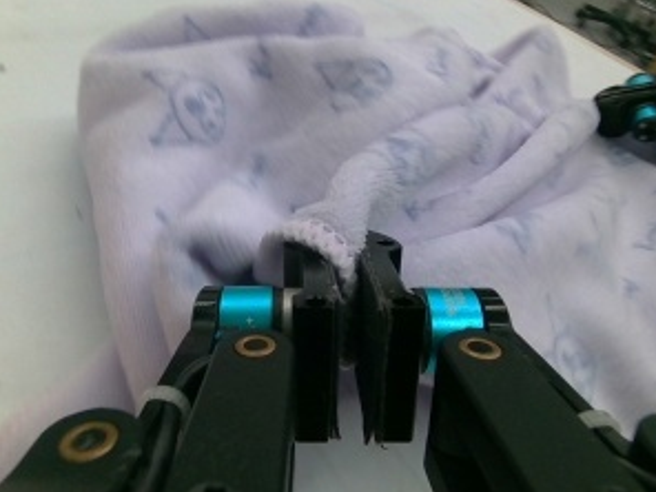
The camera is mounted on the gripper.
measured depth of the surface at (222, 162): 15.4 centimeters
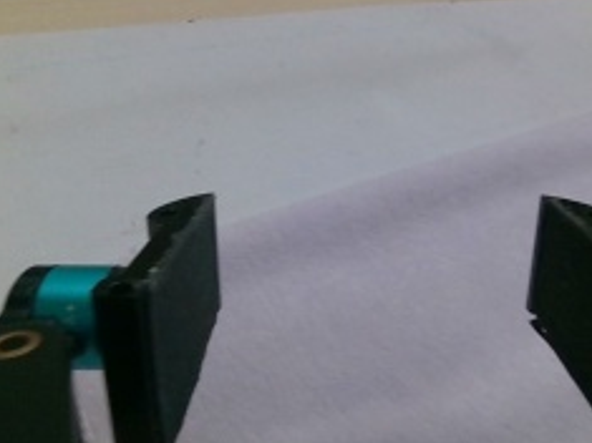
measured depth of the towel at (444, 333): 19.3 centimeters
